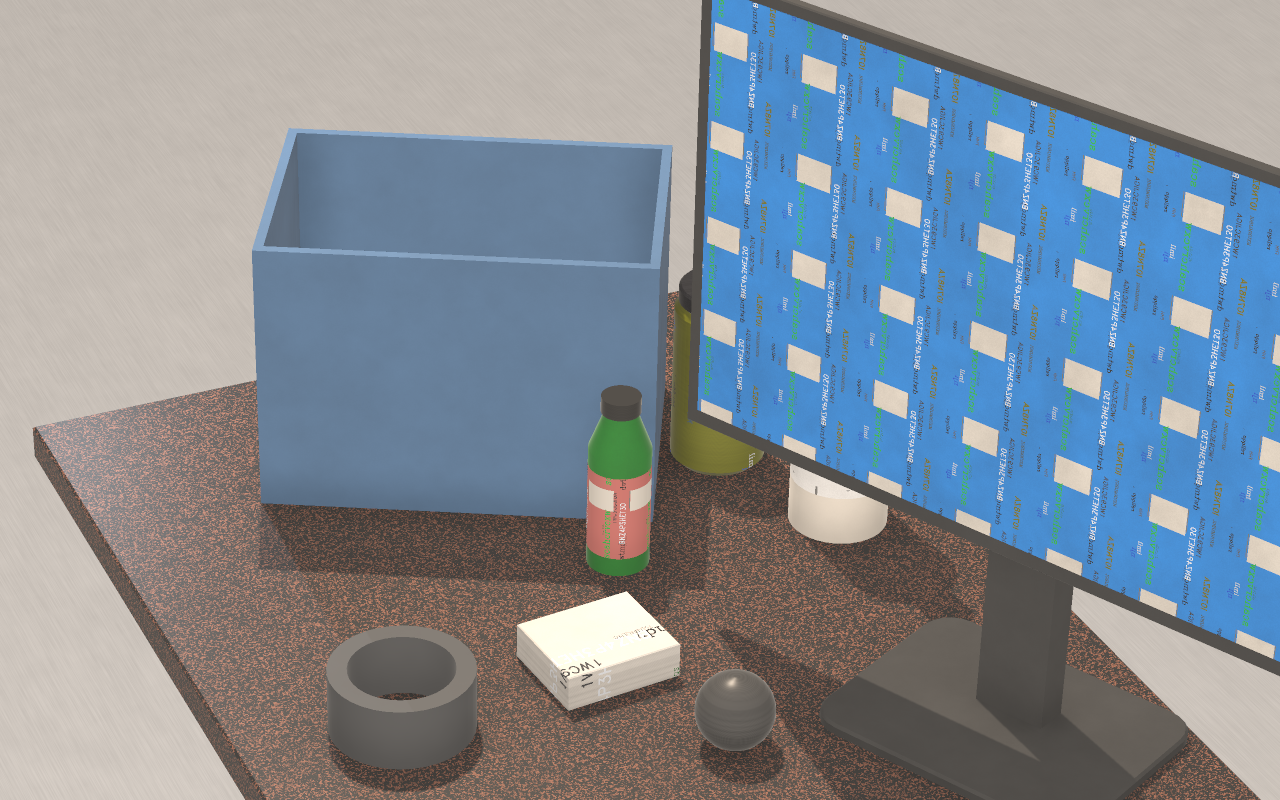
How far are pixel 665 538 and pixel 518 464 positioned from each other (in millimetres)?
125

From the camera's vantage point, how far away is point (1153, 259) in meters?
2.306

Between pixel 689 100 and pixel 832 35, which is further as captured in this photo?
pixel 689 100

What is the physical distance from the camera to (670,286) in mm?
4653

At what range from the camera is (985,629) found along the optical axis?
2.542 meters

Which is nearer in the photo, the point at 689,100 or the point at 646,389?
the point at 646,389

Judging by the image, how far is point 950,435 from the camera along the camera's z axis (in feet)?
8.126

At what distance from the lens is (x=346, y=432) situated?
2754mm

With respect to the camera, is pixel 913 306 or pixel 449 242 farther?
pixel 449 242

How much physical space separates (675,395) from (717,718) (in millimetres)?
392

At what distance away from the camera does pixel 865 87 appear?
2.402 metres

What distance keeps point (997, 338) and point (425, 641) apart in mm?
462

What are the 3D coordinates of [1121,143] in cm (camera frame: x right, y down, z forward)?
(30.2, -16.1, 228.6)

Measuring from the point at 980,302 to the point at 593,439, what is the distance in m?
0.381

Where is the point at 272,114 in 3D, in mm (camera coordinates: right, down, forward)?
(-508, -395, 5045)

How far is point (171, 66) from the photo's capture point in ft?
16.954

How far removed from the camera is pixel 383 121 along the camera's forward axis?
5035mm
